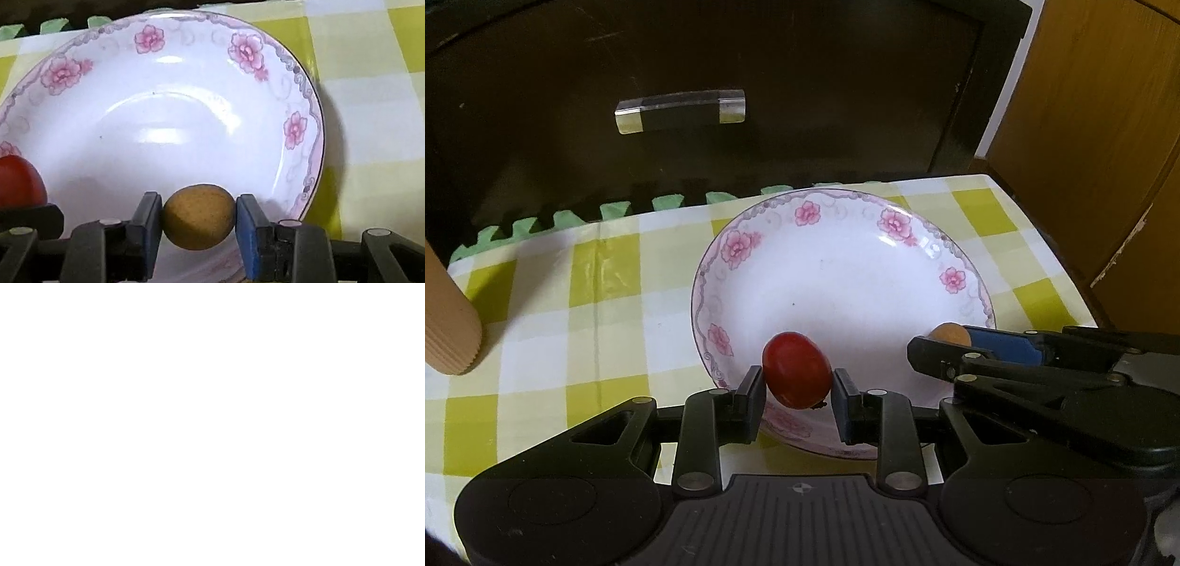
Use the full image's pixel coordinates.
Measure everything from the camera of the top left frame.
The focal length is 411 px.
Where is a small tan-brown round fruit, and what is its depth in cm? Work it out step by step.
Location: (198, 216)
Edge pixels: (198, 184), (198, 251)
Apparent span = 251 − 184 = 67 px
True span ≈ 2.3 cm
Distance from the camera = focal length × true span / apparent span = 411 × 2.3 / 67 = 14.1 cm
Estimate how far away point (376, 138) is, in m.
0.204
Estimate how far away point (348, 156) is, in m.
0.201
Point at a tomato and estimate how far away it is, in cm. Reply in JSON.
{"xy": [15, 182], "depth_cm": 16.6}
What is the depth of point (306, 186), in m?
0.160
